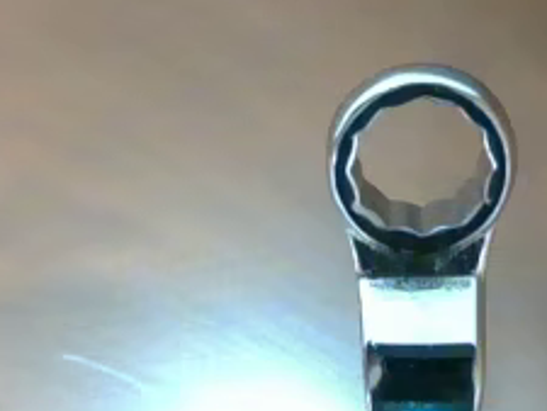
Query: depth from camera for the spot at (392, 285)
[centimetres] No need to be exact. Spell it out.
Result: eight centimetres
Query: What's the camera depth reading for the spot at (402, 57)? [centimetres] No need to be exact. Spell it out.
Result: seventeen centimetres
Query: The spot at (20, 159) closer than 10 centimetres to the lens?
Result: no
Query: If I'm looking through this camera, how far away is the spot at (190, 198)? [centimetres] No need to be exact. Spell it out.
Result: nineteen centimetres
